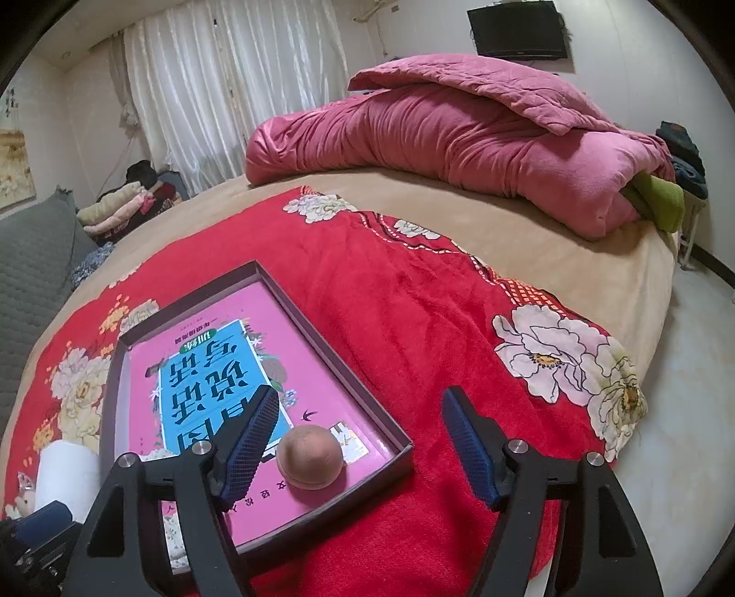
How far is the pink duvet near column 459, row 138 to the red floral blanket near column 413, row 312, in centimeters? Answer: Approx. 38.4 centimetres
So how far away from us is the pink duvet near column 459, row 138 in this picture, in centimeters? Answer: Approx. 41.9 centimetres
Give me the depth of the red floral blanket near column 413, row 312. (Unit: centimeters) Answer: Approx. 24.6 centimetres
